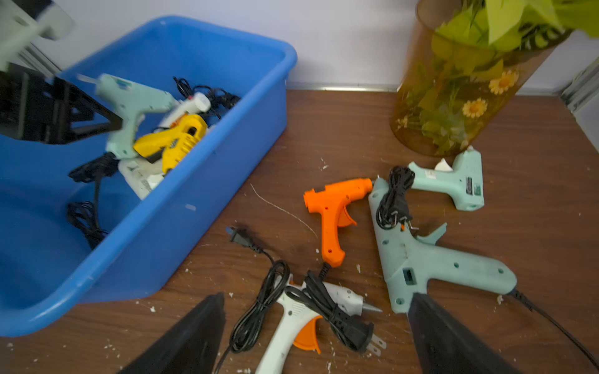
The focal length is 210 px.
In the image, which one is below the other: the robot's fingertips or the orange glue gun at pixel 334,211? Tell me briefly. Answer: In the image, the robot's fingertips are below the orange glue gun at pixel 334,211.
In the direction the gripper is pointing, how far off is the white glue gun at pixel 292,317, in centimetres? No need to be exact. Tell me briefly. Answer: About 9 cm, forward only.
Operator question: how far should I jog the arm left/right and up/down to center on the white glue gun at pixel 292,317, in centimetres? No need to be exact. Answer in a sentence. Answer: It needs 3 cm left and 14 cm down.
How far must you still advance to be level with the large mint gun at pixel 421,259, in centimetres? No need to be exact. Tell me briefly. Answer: The large mint gun at pixel 421,259: 13 cm.
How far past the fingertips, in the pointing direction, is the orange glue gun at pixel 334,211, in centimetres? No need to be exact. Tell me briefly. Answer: 19 cm from the fingertips.
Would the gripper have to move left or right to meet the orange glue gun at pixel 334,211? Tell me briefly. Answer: Right.
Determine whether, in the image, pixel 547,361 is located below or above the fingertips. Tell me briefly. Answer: Pixel 547,361 appears below the fingertips in the image.
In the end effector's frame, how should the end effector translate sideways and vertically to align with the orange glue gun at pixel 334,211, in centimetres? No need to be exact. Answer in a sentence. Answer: Shift 3 cm right and 7 cm down.
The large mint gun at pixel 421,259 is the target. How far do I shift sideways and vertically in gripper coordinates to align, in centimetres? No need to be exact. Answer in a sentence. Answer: It's 13 cm right and 9 cm down in the gripper's frame.
